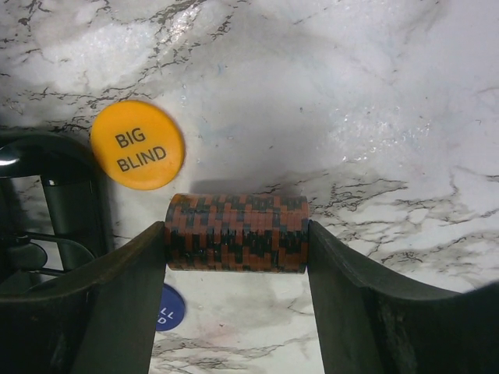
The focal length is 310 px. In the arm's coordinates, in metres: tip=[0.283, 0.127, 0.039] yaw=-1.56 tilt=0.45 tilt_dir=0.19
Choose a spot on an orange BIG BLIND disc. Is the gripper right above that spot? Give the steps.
Orange BIG BLIND disc: pixel (137, 144)
Where the gripper would land: (239, 229)
Error right in the picture ≈ -0.055 m
Error up in the picture ≈ 0.037 m
Picture right, in the arm's axes = (cos(yaw), sin(yaw)) = (cos(-1.56), sin(-1.56)) = (0.011, -1.000)
Picture up, in the arm's axes = (-sin(yaw), cos(yaw)) = (1.000, 0.011)
Move = error right · picture right + error up · picture up = -0.055 · (0.011, -1.000) + 0.037 · (1.000, 0.011) = (0.036, 0.055) m
Target = tip + move = (0.283, 0.127) + (0.036, 0.055) = (0.319, 0.182) m
Length of the move = √(0.036² + 0.055²) = 0.066 m
Lined up (within 0.02 m)? 0.066 ≥ 0.02, so no
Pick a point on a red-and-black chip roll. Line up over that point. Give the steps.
Red-and-black chip roll: pixel (237, 233)
Where the gripper would land: (239, 229)
Error right in the picture ≈ 0.000 m
Error up in the picture ≈ 0.006 m
Picture right, in the arm's axes = (cos(yaw), sin(yaw)) = (cos(-1.56), sin(-1.56)) = (0.011, -1.000)
Picture up, in the arm's axes = (-sin(yaw), cos(yaw)) = (1.000, 0.011)
Move = error right · picture right + error up · picture up = 0.000 · (0.011, -1.000) + 0.006 · (1.000, 0.011) = (0.006, 0.000) m
Target = tip + move = (0.283, 0.127) + (0.006, 0.000) = (0.289, 0.127) m
Length of the move = √(0.006² + 0.000²) = 0.006 m
Lined up to begin with (within 0.02 m)? 0.006 < 0.02, so yes
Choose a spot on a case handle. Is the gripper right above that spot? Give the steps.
Case handle: pixel (66, 204)
Where the gripper would land: (239, 229)
Error right in the picture ≈ -0.091 m
Error up in the picture ≈ 0.009 m
Picture right, in the arm's axes = (cos(yaw), sin(yaw)) = (cos(-1.56), sin(-1.56)) = (0.011, -1.000)
Picture up, in the arm's axes = (-sin(yaw), cos(yaw)) = (1.000, 0.011)
Move = error right · picture right + error up · picture up = -0.091 · (0.011, -1.000) + 0.009 · (1.000, 0.011) = (0.008, 0.091) m
Target = tip + move = (0.283, 0.127) + (0.008, 0.091) = (0.291, 0.218) m
Length of the move = √(0.008² + 0.091²) = 0.091 m
Lined up (within 0.02 m)? 0.091 ≥ 0.02, so no
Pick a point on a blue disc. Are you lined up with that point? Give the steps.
Blue disc: pixel (173, 308)
Where the gripper would land: (239, 229)
Error right in the picture ≈ -0.054 m
Error up in the picture ≈ -0.084 m
Picture right, in the arm's axes = (cos(yaw), sin(yaw)) = (cos(-1.56), sin(-1.56)) = (0.011, -1.000)
Picture up, in the arm's axes = (-sin(yaw), cos(yaw)) = (1.000, 0.011)
Move = error right · picture right + error up · picture up = -0.054 · (0.011, -1.000) + (-0.084) · (1.000, 0.011) = (-0.085, 0.053) m
Target = tip + move = (0.283, 0.127) + (-0.085, 0.053) = (0.198, 0.180) m
Length of the move = √((-0.085)² + 0.053²) = 0.100 m
Lined up (within 0.02 m)? 0.100 ≥ 0.02, so no
